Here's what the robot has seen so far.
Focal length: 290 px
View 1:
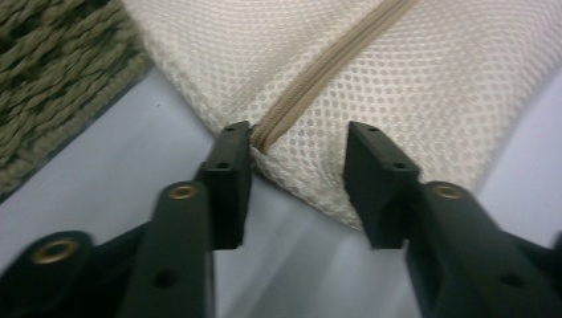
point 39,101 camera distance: 92 mm.
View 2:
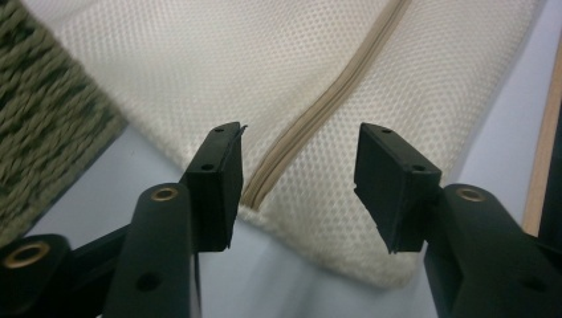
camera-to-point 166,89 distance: 166 mm.
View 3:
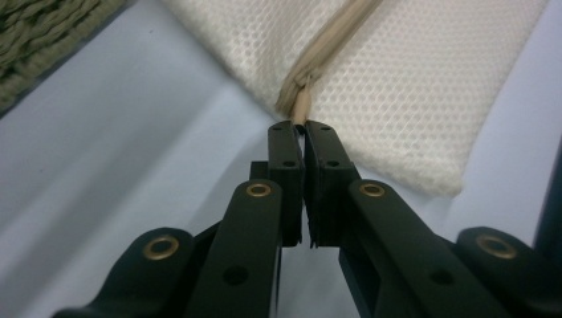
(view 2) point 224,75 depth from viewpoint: 171 mm.
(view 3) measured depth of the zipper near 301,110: 107 mm.
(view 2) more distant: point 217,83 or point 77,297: Point 217,83.
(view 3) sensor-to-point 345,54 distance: 123 mm.
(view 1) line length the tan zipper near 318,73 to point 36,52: 90 mm.
